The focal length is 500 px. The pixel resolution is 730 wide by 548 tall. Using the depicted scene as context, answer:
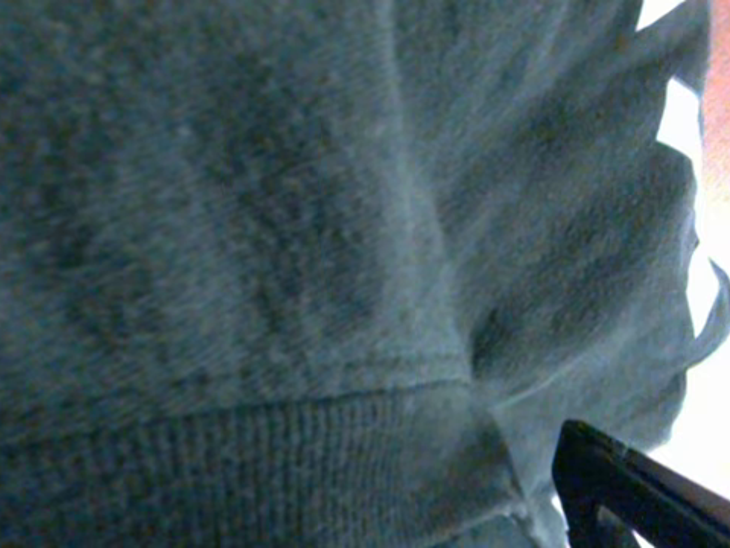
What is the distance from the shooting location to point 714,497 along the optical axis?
0.229 feet

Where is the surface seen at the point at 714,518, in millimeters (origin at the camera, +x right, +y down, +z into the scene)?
(43, 30, 64)

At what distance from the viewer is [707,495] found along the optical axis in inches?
2.75

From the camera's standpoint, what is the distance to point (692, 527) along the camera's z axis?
0.065m

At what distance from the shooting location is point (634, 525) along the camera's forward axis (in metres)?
0.077

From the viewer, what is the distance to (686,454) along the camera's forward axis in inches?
11.44

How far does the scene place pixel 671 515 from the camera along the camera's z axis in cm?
6.9

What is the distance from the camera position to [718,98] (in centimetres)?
26.9

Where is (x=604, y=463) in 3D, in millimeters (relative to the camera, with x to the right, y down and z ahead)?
(38, 30, 83)

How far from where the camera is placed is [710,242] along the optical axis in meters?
0.280

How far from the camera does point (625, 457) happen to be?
81mm
